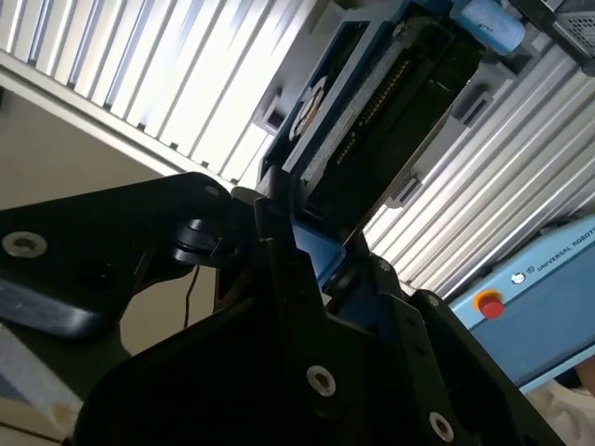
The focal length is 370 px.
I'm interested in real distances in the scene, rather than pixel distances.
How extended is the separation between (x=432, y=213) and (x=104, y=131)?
0.40 m

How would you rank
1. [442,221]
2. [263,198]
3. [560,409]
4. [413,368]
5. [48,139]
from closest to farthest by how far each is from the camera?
[413,368] → [263,198] → [442,221] → [560,409] → [48,139]

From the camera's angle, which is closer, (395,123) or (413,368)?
(413,368)

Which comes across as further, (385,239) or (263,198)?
(385,239)

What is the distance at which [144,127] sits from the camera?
0.42 meters

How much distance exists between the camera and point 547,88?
39.3 cm

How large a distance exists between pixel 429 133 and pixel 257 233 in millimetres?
69

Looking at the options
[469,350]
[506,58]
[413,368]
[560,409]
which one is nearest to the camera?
[413,368]

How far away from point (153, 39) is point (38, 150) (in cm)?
113.0

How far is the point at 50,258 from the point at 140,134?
0.39 metres

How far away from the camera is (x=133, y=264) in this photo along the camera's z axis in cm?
7.5

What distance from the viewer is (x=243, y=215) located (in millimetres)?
114

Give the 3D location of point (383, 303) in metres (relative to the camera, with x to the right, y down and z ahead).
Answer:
(0.023, 0.022, 0.099)

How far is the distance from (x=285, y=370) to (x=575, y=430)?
3.949 feet

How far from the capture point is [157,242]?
9.2 cm

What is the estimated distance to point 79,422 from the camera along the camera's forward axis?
0.05 m

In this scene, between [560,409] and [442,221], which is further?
[560,409]

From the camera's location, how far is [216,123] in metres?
0.41

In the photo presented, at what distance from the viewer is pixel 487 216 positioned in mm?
466

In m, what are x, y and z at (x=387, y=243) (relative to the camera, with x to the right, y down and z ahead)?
(0.119, 0.028, 0.485)

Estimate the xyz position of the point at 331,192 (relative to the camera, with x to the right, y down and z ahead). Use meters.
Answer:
(0.013, -0.011, 0.135)

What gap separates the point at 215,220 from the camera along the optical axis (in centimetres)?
10.4

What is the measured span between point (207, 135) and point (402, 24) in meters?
0.32
